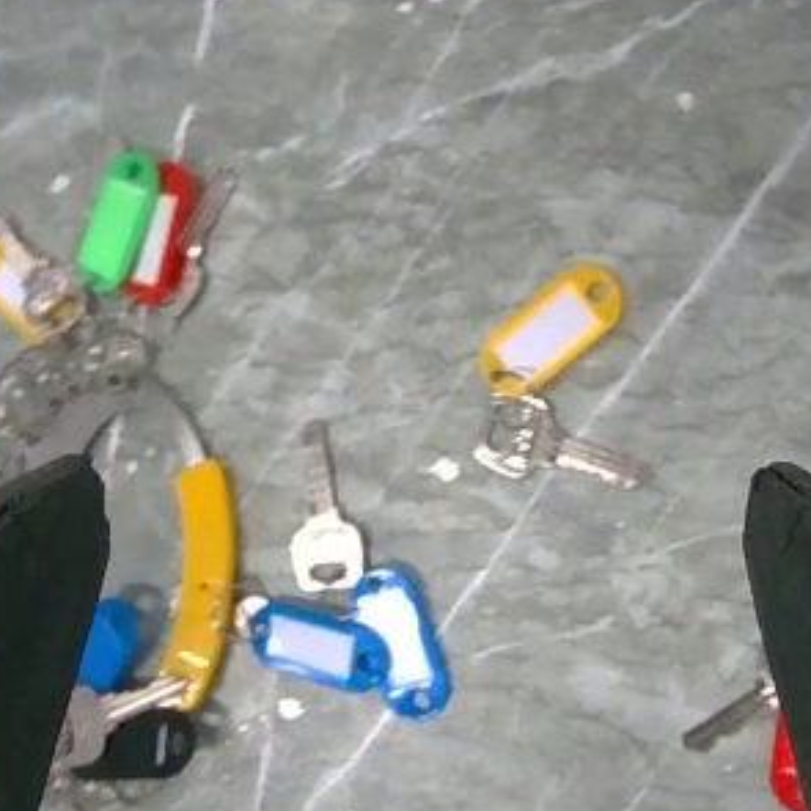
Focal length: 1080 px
Operator: What's the end-to-end length of the yellow-tagged key at pixel x=564, y=320?
A. 4.8 cm
B. 3.1 cm
Robot: A
Operator: Looking at the picture, what's the actual width of the yellow-tagged key at pixel x=564, y=320?
Robot: 2.1 cm
Operator: Give an estimate of the distance between the yellow-tagged key at pixel x=564, y=320 and the bare key at pixel x=325, y=551.
A. 10.5 cm
B. 16.1 cm
C. 24.7 cm
Robot: A
Operator: Estimate the distance between the camera and the yellow-tagged key at pixel x=564, y=320.
A. 15.5 cm
B. 32.1 cm
C. 137.8 cm
D. 66.5 cm
Robot: B
Operator: What distance separates the blue-tagged key at pixel x=386, y=595 from the camera?
A. 56.5 cm
B. 33.7 cm
C. 20.1 cm
D. 12.0 cm
Robot: B
